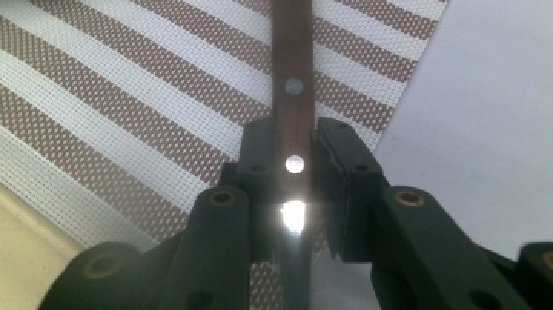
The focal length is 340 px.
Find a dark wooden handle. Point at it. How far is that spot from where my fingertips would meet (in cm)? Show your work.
Where the fingertips would meet: at (291, 144), depth: about 11.2 cm
Dark wooden handle: at (294, 94), depth: about 9.2 cm
Forward = object depth - fingertip depth = 9.2 - 11.2 = -2.0 cm
Right of the fingertips: about -0.1 cm
Down from the fingertips: about -1.5 cm
Distance = sqrt(forward^2 + right^2 + down^2) = sqrt((-2.0)^2 + (-0.1)^2 + (-1.5)^2) = 2.5 cm
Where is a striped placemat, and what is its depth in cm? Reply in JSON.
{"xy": [106, 36], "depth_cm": 13.0}
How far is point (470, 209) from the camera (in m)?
0.10
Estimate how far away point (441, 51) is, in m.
0.13
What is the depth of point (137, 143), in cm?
11.4
